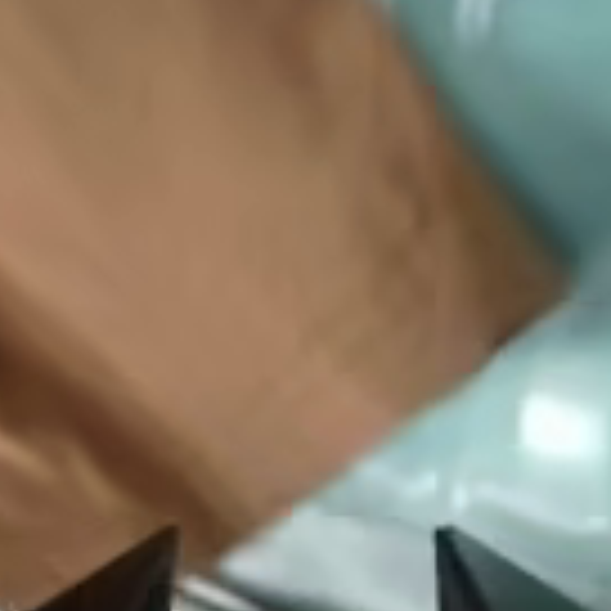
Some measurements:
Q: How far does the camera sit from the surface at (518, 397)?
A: 18.9 centimeters
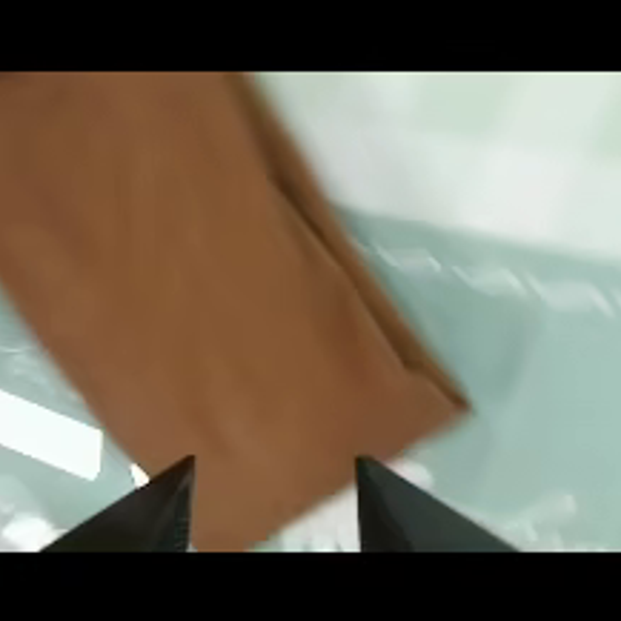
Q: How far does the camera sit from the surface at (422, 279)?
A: 31.5 centimeters
